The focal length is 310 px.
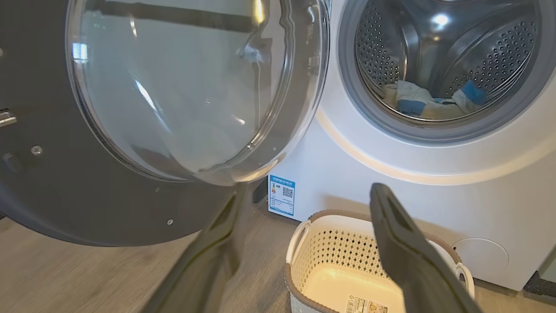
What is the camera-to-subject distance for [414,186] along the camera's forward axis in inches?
23.09

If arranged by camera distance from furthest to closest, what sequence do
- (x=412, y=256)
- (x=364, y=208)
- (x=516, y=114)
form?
(x=364, y=208) → (x=516, y=114) → (x=412, y=256)

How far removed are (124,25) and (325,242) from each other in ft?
1.831

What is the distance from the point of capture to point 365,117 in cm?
57.8

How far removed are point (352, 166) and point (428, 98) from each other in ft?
0.913

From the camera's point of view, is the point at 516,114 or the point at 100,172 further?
the point at 516,114

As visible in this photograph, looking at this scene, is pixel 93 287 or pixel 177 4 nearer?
pixel 177 4

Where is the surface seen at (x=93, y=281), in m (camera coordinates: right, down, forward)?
(-0.404, 0.275, 0.721)

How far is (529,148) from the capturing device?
462mm

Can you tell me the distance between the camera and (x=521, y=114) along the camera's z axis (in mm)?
450

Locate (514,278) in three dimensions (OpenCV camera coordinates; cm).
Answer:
(48.9, 25.6, 59.2)

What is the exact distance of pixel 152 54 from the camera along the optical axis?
274 mm

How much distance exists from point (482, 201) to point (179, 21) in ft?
1.864

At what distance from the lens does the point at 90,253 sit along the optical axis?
2.571ft

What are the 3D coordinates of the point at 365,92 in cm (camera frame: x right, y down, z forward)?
(16.0, -11.8, 55.1)

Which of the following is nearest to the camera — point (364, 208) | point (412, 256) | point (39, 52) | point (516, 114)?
point (412, 256)

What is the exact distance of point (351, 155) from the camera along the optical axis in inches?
24.25

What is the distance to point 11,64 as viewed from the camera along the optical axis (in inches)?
8.35

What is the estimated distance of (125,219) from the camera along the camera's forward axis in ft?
1.090

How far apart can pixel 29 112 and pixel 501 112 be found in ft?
1.926

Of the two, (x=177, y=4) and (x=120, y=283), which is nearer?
(x=177, y=4)

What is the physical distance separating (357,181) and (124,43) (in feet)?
1.661

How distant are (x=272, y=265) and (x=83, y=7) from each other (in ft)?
2.034
